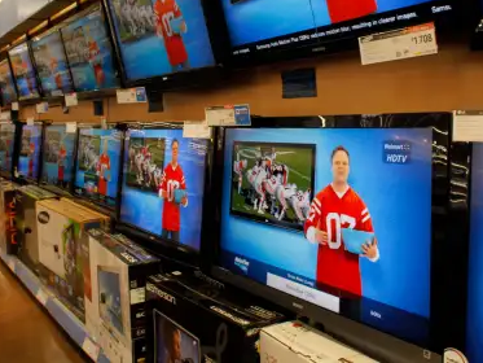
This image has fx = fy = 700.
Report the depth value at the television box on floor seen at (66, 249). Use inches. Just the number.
118.7
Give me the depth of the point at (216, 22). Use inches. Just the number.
85.5
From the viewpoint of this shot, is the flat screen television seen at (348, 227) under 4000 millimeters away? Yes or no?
yes
